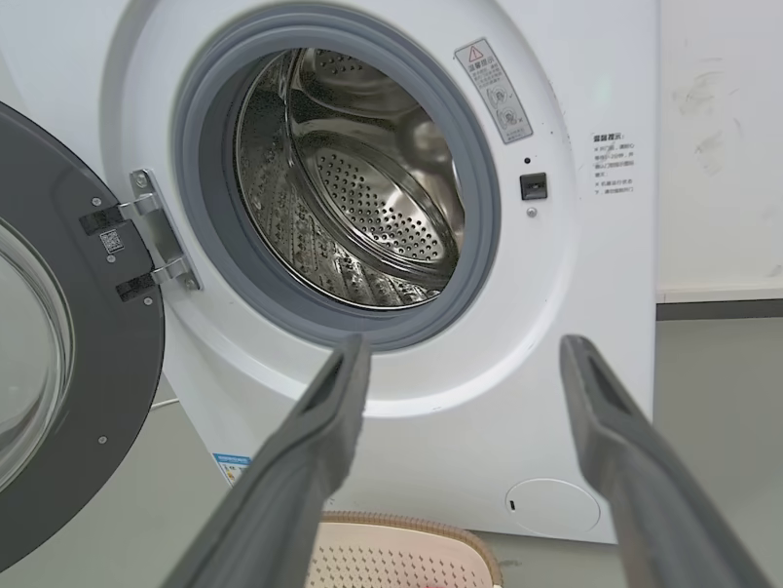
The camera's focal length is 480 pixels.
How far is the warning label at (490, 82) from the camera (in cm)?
36.4
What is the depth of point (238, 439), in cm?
67.5
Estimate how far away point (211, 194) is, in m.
0.52
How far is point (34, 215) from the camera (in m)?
0.42
